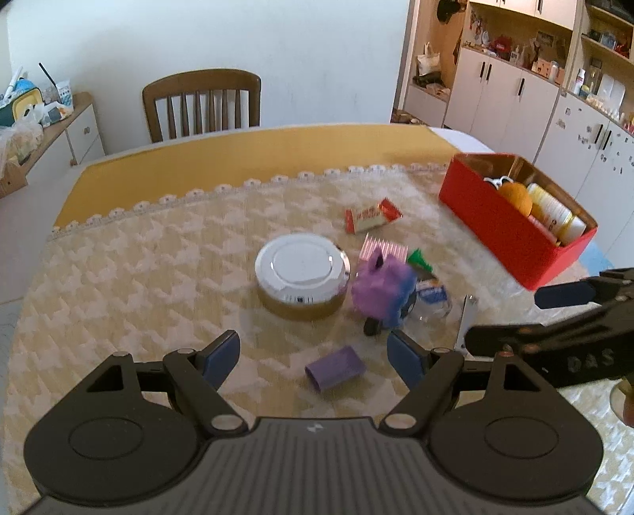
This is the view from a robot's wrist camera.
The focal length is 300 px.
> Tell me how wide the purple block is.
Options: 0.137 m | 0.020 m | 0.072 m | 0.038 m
0.020 m
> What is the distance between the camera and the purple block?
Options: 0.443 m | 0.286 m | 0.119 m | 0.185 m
0.185 m
